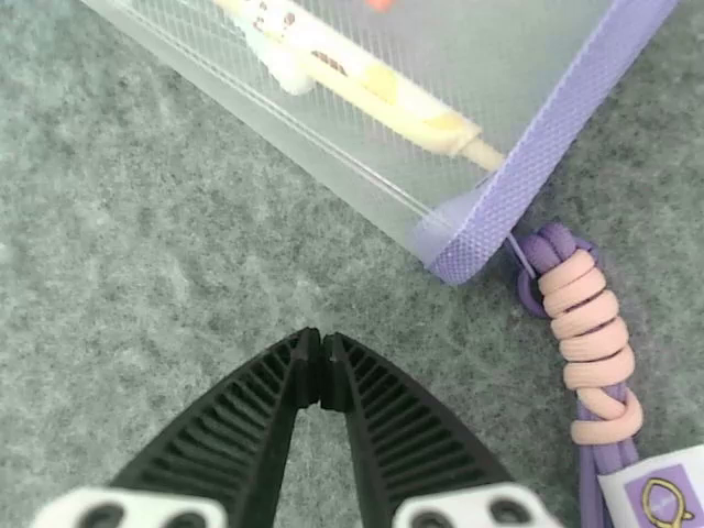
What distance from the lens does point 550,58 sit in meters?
0.144

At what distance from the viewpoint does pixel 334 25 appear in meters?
0.146

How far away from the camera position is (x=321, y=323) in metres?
0.137

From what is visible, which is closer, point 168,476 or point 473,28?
point 168,476

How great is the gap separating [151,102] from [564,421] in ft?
0.479

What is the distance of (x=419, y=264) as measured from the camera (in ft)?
0.456

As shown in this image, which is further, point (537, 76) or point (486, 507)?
point (537, 76)

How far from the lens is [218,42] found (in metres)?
0.146

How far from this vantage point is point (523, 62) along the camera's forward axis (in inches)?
5.67

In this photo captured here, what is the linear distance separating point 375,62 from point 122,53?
0.074 metres

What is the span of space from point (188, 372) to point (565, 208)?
0.114 metres

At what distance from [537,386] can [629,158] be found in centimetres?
6.9

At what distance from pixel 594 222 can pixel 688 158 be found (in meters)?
0.033

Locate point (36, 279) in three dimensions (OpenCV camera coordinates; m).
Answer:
(-0.091, 0.004, 0.139)

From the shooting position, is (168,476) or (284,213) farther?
(284,213)

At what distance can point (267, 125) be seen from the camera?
14.3 centimetres

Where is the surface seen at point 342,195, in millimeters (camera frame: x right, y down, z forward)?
(-6, -20, 141)

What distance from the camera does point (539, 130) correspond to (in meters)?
0.111

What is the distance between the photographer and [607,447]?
0.119 metres

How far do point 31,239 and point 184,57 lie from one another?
0.222ft

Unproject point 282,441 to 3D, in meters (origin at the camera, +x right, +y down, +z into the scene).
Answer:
(-0.017, 0.036, 0.102)
